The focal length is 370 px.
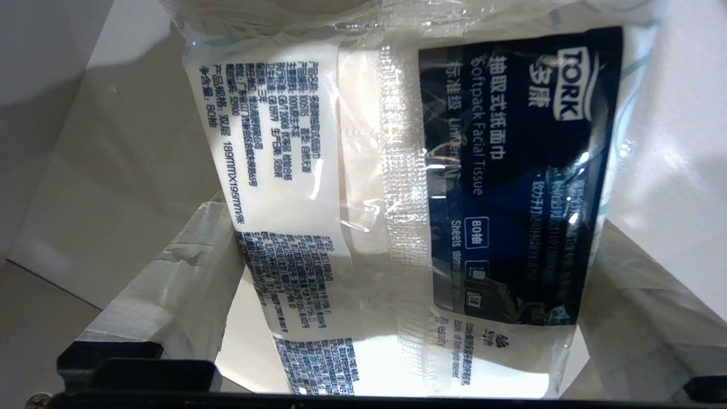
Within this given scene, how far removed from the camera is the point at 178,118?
0.383 ft

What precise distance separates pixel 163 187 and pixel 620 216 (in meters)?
0.16

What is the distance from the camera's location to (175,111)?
11.5 cm

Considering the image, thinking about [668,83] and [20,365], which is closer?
[668,83]

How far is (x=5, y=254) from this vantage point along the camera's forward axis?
147 millimetres

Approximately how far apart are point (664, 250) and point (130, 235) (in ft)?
0.64

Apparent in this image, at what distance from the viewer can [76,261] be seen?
15.6cm

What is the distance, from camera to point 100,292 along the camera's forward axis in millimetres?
165

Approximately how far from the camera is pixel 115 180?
0.13 meters

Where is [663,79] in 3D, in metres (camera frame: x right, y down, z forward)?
(0.079, -0.035, 0.098)

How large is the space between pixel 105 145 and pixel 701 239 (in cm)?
20.1

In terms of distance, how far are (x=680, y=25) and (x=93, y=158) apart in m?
0.18

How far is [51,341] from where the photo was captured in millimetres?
147

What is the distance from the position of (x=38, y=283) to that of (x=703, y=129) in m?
0.24

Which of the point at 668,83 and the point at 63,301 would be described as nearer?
the point at 668,83

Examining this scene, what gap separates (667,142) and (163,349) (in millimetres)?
143

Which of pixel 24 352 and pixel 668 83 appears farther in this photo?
pixel 24 352

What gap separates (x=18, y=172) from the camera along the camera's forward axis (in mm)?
119

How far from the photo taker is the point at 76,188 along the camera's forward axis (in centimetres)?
13.5

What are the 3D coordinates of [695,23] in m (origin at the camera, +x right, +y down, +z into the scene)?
(0.081, -0.046, 0.091)

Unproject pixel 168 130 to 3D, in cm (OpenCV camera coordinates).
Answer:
(-6.4, -2.6, 11.9)
